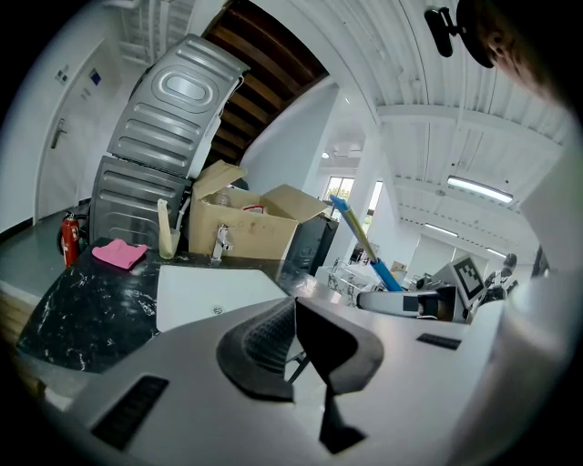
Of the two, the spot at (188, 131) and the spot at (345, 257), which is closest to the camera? spot at (188, 131)
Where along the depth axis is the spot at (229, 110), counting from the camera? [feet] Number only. 4.4
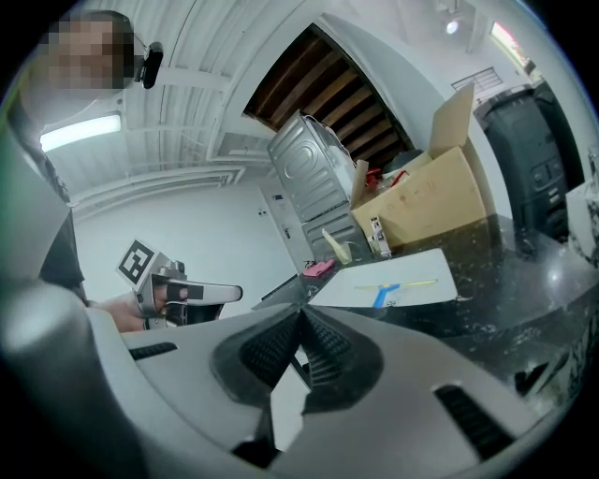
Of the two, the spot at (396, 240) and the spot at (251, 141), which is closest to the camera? spot at (396, 240)
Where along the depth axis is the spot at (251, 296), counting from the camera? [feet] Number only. 6.9
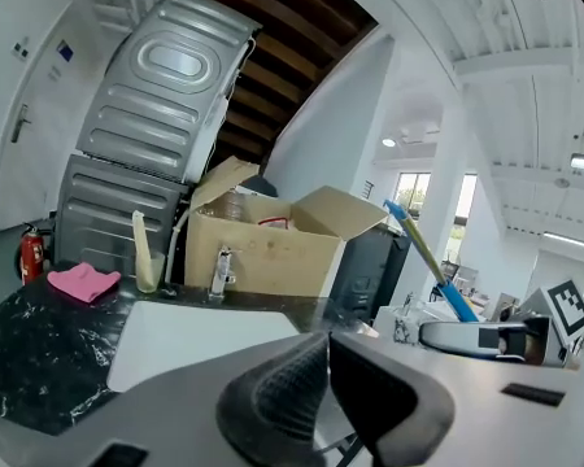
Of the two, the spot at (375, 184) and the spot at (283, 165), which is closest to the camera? spot at (283, 165)
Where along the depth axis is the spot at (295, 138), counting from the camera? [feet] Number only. 6.3
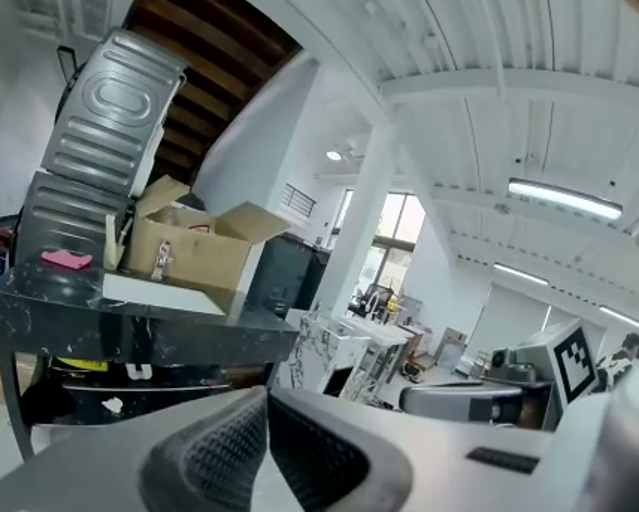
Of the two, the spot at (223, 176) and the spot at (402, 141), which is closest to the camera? spot at (223, 176)
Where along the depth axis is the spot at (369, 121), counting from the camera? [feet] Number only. 6.9
